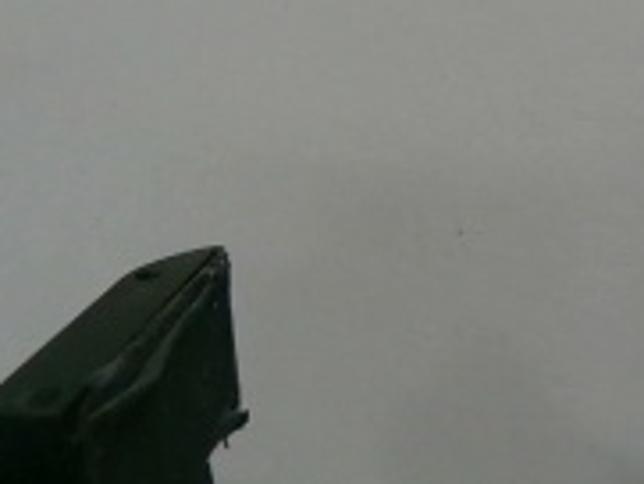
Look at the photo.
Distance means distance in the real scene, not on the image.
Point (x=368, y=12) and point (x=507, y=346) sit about 4 inches from each other.
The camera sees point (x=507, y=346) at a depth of 6 inches.
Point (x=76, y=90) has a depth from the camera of 8 inches.
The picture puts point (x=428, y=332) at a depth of 6 inches.
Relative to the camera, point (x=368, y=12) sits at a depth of 8 inches.
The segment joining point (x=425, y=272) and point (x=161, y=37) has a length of 4 inches.
